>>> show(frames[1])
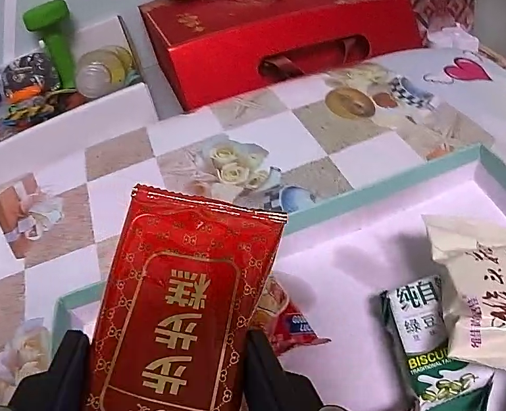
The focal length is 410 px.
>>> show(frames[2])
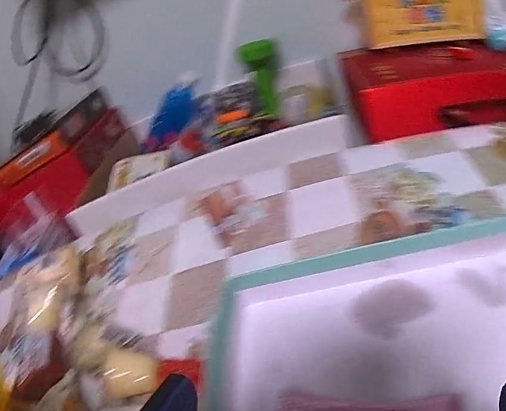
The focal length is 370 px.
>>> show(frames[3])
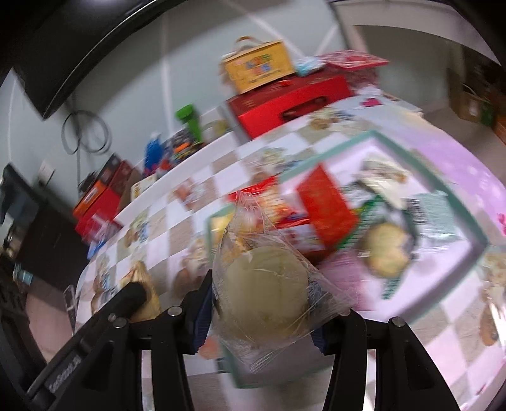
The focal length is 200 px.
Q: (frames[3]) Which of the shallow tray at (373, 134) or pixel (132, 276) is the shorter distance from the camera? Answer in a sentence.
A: Between pixel (132, 276) and the shallow tray at (373, 134), the nearer to the camera turns out to be pixel (132, 276).
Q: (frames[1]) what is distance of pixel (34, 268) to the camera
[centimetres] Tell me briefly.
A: The distance between the lens and pixel (34, 268) is 26.8 centimetres.
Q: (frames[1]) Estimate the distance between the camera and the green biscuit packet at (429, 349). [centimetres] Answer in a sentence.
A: In camera coordinates, the green biscuit packet at (429, 349) has a depth of 16.1 centimetres.
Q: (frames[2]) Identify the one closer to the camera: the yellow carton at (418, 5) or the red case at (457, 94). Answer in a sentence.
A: Looking at the yellow carton at (418, 5) and the red case at (457, 94), what sits nearer the lens is the red case.
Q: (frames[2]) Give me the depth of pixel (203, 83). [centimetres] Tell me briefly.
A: The scene depth at pixel (203, 83) is 70.6 centimetres.
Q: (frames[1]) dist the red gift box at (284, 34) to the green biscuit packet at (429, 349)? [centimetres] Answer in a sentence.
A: The direct distance between the red gift box at (284, 34) and the green biscuit packet at (429, 349) works out to 38.0 centimetres.
